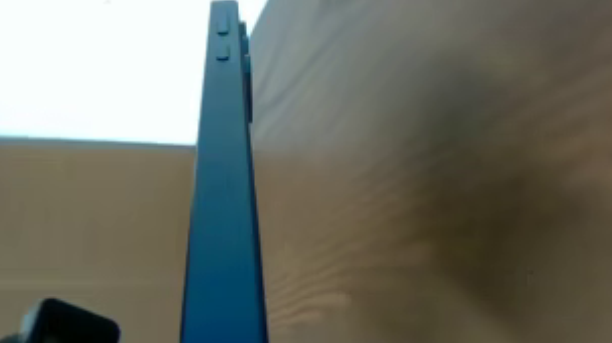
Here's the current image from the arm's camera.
For this photo, is point (497, 329) or point (608, 339) closer to the camera? Point (608, 339) is the nearer one.
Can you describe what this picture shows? It shows a close-up of a narrow, dark blue upright object with small raised bumps near its top, in front of blurry brown surfaces and a bright white area.
Which one is more distant from the lens: point (188, 13) or point (328, 341)? I'd go with point (188, 13).
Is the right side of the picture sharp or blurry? The right side is blurry, with soft, smeared brown tones.
Which is more close to camera, point (142, 118) or point (324, 222)? Should be point (324, 222).
What's the camera's distance to the point @ (227, 263)? It's 7.8 cm away.
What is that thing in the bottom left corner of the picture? It is a black piece with rounded corners, only partly in view, which may be part of the gripper.
